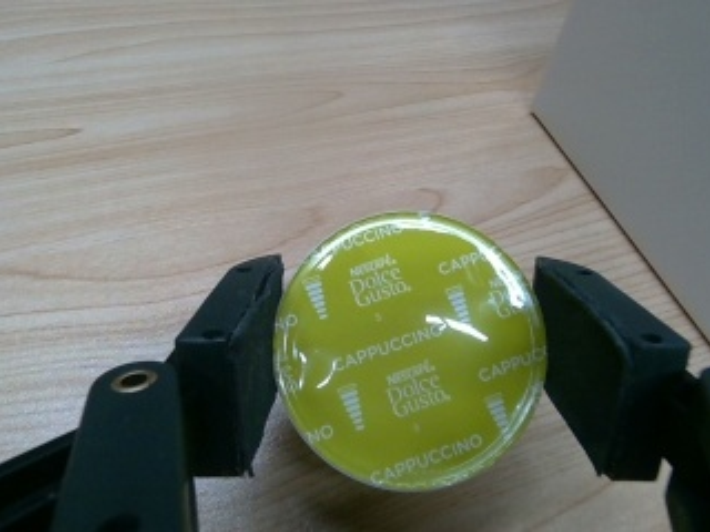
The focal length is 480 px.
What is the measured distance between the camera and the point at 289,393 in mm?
83

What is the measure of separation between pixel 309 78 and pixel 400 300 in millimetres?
146

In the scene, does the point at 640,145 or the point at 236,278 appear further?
the point at 640,145

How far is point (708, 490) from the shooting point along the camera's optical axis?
2.41 inches

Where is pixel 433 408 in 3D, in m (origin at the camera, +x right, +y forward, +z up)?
(0.013, 0.080, -0.024)

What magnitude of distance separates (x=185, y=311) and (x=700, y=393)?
115 mm

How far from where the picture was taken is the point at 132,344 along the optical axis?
12.5 cm

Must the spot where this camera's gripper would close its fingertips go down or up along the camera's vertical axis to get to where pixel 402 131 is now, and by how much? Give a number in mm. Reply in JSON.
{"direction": "up", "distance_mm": 59}

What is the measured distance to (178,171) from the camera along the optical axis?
0.163 meters

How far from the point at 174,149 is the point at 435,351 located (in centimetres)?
12.9

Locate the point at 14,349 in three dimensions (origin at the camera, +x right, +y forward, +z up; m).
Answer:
(-0.086, 0.122, -0.021)

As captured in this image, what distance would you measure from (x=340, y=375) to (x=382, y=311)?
1.3 cm

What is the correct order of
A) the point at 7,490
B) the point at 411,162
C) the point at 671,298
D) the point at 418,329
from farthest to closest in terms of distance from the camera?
1. the point at 411,162
2. the point at 671,298
3. the point at 418,329
4. the point at 7,490

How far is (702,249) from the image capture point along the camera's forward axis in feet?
0.433

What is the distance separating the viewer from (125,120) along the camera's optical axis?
0.580 ft

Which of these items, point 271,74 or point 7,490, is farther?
point 271,74

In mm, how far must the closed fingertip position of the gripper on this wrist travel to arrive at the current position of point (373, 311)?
32

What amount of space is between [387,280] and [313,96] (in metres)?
0.132

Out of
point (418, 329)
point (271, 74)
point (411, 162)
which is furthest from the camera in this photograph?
point (271, 74)

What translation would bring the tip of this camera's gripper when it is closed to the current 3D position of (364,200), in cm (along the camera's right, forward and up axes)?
(-0.7, 4.8, 2.9)

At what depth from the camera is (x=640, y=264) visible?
15.2 centimetres

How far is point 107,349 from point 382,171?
10.2cm

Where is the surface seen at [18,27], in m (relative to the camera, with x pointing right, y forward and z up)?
(-0.146, 0.209, 0.104)

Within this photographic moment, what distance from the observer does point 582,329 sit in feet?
0.262

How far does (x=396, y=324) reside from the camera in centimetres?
8.2

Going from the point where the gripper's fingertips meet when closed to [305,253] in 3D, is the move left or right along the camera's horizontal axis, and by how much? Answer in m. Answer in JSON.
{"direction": "left", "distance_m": 0.026}

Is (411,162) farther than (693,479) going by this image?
Yes
